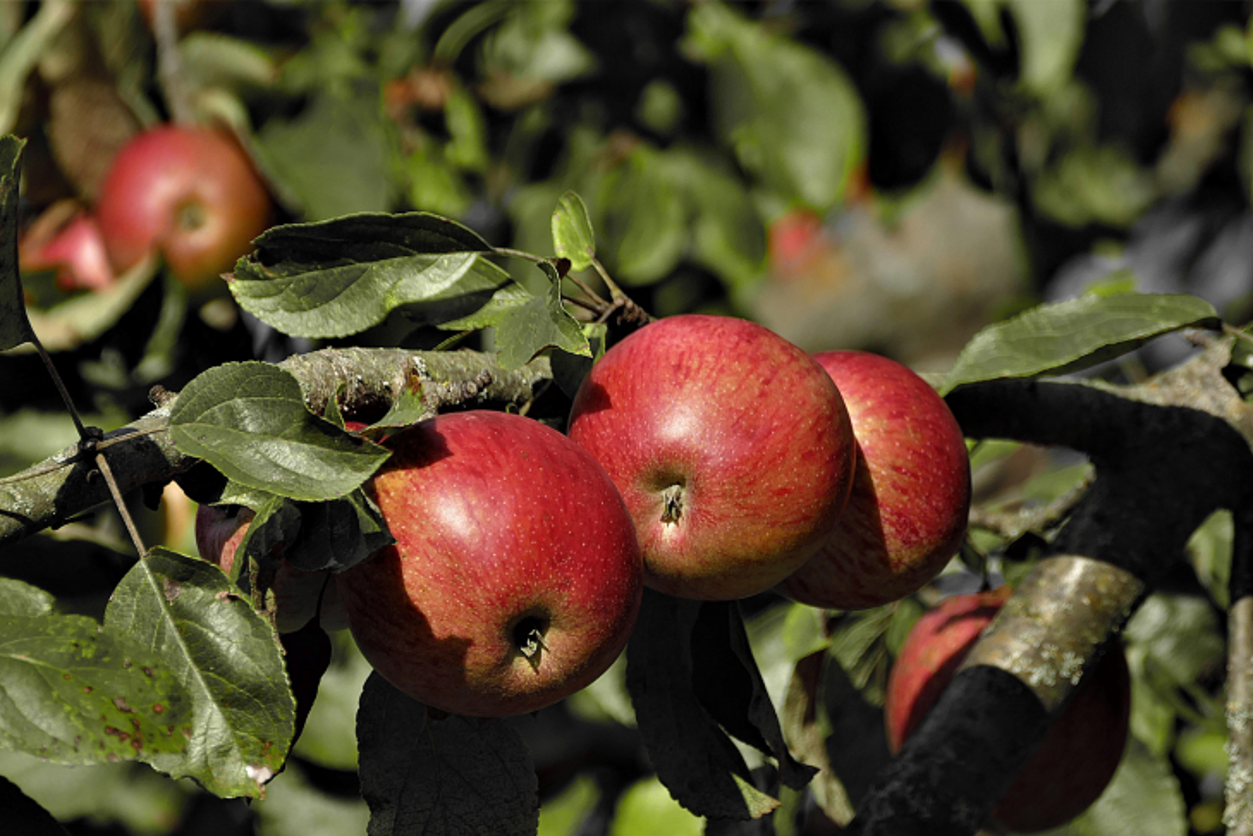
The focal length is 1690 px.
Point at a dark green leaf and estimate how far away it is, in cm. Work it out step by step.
Location: (372, 289)
Edges: (234, 296), (519, 286)
Apparent span = √((519 - 234)² + (296 - 286)²) = 285 px
True span ≈ 7.3 cm
Depth = focal length × true span / apparent span = 1690 × 7.3 / 285 = 43.3 cm
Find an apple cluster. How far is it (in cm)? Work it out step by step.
Location: (638, 515)
Edges: (274, 611), (954, 425)
Apparent span = √((954 - 274)² + (611 - 425)²) = 705 px
True span ≈ 16.9 cm
Depth = focal length × true span / apparent span = 1690 × 16.9 / 705 = 40.5 cm
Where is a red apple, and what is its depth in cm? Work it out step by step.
Location: (494, 566)
Edges: (490, 714), (497, 415)
Apparent span = √((497 - 490)² + (714 - 415)²) = 299 px
True span ≈ 6.7 cm
Depth = focal length × true span / apparent span = 1690 × 6.7 / 299 = 37.9 cm
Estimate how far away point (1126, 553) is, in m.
0.533
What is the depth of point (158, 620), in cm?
36.8
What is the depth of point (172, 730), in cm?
34.7
